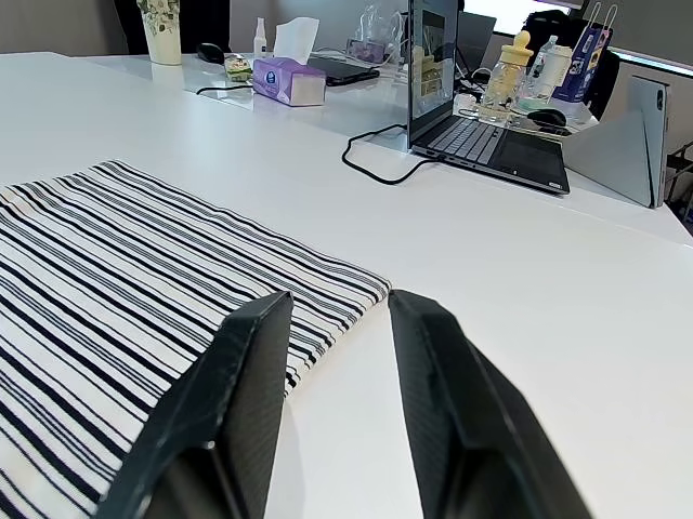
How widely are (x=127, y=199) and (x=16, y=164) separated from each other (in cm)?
13.2

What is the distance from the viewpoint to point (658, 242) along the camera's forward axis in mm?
419

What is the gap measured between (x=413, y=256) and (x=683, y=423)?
8.60 inches

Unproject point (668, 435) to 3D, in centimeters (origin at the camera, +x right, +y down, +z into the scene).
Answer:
(20.2, 9.8, 20.1)

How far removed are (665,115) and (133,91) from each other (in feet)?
2.704

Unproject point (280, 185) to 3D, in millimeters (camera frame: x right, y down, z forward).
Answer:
(-74, -108, 378)

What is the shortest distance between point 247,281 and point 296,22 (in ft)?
2.113

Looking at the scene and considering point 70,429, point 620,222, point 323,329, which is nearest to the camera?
point 70,429

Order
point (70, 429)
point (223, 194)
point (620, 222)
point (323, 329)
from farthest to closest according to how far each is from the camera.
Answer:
point (620, 222), point (223, 194), point (323, 329), point (70, 429)

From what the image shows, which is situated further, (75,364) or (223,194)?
(223,194)

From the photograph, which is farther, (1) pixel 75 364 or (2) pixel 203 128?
(2) pixel 203 128

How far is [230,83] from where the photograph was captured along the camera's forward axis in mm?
702

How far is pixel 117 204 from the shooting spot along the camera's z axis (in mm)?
296

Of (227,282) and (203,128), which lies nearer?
(227,282)

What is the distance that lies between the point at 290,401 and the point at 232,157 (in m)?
0.342

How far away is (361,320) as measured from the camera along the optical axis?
0.765 feet

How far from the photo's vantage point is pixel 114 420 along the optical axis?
0.514 feet

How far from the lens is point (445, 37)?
23.33 inches

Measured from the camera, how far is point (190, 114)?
51.4 centimetres

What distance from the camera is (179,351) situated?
19.1 cm

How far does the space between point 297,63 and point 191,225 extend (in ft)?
1.713

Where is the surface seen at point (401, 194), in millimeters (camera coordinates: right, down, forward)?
(70, -106, 409)

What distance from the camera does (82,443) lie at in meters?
0.147
